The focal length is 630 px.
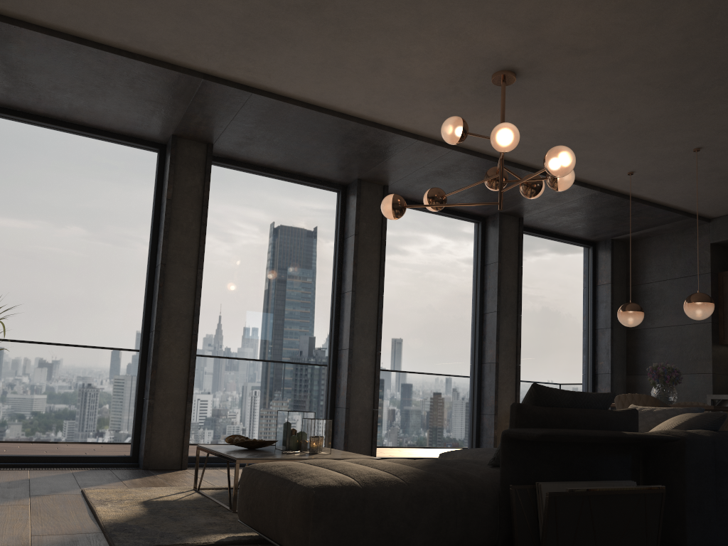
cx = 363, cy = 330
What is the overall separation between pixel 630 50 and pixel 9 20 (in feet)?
13.4

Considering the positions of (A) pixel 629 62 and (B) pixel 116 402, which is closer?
(A) pixel 629 62

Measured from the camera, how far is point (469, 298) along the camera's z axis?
297 inches

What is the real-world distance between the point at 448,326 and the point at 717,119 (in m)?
3.41

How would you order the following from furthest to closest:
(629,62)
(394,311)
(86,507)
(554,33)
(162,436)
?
(394,311) > (162,436) > (629,62) > (554,33) > (86,507)

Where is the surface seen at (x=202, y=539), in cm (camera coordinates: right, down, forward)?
(-71, 93, 278)

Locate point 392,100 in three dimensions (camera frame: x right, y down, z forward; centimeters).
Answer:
(22, -183, 499)

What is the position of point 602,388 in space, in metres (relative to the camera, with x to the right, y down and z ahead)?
(3.14, 0.76, 8.27)

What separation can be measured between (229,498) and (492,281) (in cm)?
482

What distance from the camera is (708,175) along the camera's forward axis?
621cm

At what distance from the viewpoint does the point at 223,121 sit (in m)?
5.42

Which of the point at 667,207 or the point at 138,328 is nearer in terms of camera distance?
the point at 138,328

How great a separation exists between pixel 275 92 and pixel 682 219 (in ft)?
16.9

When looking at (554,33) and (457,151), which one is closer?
(554,33)

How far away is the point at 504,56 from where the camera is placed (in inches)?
169

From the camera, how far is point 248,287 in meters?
6.26

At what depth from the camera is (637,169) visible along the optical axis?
614 cm

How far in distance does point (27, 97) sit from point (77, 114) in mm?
400

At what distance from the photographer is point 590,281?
855 cm

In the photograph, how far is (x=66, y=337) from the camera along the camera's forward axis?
545cm

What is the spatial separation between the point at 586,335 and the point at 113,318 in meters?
5.95

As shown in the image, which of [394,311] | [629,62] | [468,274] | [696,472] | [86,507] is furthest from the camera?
[468,274]

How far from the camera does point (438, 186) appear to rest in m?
6.74
